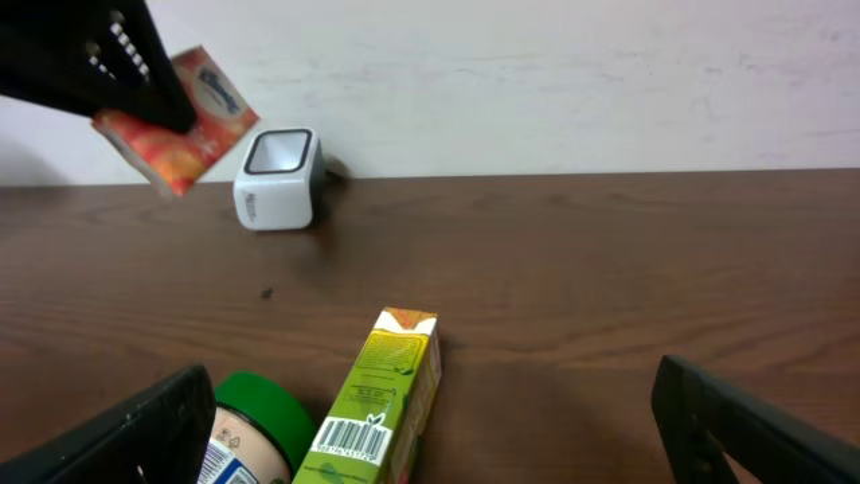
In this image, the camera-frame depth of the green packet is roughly 0.208 m.
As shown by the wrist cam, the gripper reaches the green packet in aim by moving down.
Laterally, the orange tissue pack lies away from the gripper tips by 0.137 m to the left.
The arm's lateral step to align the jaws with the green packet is 0.026 m to the left.
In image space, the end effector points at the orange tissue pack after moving up.
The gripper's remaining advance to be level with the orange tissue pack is 0.153 m.
